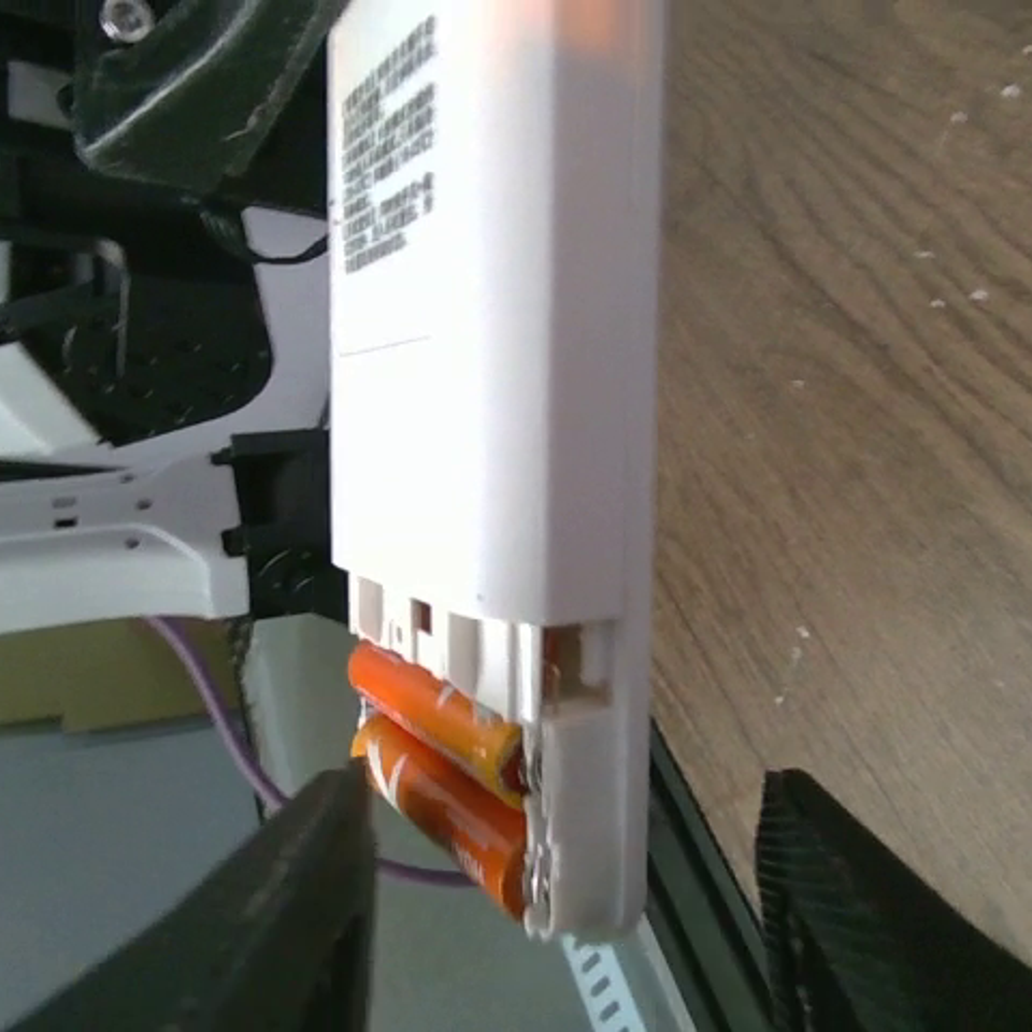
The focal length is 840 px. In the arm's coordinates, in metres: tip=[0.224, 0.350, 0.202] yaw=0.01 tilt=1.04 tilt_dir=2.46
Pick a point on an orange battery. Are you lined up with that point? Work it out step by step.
Orange battery: pixel (428, 790)
Where the gripper would land if it went straight down: (598, 818)
Offset right in the picture ~ -0.011 m
Offset up in the picture ~ 0.003 m
Picture right, in the arm's axes = (cos(yaw), sin(yaw)) = (cos(0.01), sin(0.01)) = (1.000, 0.010)
Picture up, in the arm's axes = (-sin(yaw), cos(yaw)) = (-0.010, 1.000)
Move = offset right * picture right + offset up * picture up = -0.011 * (1.000, 0.010) + 0.003 * (-0.010, 1.000) = (-0.011, 0.003) m
Target = tip + move = (0.224, 0.350) + (-0.011, 0.003) = (0.213, 0.353) m
Distance to move = sqrt((-0.011)**2 + 0.003**2) = 0.011 m
Lined up (within 0.02 m)? 0.011 < 0.02, so yes
